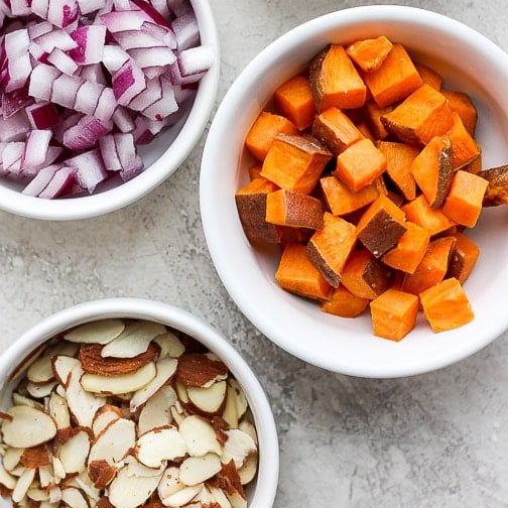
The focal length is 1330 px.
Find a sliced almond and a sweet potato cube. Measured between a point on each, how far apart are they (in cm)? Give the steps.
Sliced almond: pixel (119, 381), depth ≈ 38.7 cm
Sweet potato cube: pixel (419, 116), depth ≈ 35.8 cm
Offset across the image ≈ 11.3 cm
Depth offset = 38.7 - 35.8 = 2.9 cm
Straight-line distance = √(offset across the image² + depth offset²) = √(11.3² + 2.9²) = 11.7 cm
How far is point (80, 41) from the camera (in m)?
0.377
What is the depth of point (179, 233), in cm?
40.5
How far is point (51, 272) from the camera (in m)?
0.407
